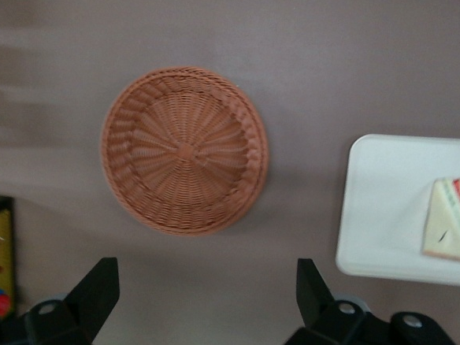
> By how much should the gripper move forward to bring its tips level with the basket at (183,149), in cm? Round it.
About 41 cm.
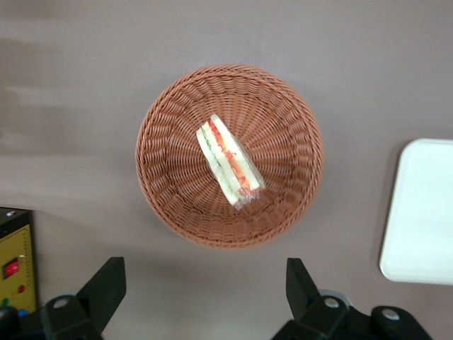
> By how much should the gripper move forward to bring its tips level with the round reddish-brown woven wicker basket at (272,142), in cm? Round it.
About 31 cm.
